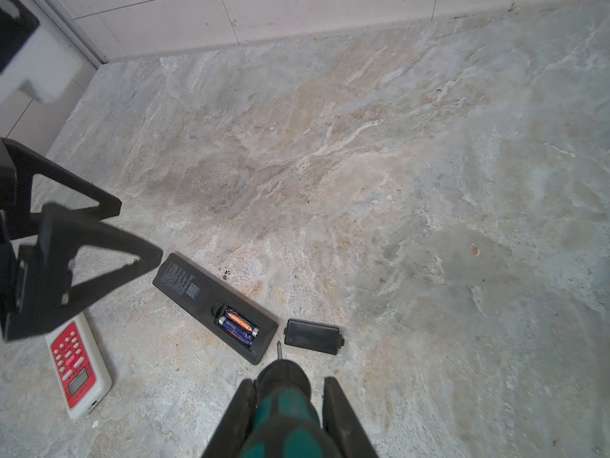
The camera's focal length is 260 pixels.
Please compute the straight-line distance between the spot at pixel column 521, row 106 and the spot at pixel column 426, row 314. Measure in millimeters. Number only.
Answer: 239
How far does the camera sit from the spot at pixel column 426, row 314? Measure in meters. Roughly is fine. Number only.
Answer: 0.24
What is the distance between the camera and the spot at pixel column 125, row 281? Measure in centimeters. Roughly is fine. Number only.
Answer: 16
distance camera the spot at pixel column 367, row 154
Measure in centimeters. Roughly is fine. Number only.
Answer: 33
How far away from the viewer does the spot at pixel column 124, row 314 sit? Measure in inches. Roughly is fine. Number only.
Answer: 12
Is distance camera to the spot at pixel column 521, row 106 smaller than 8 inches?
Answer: no
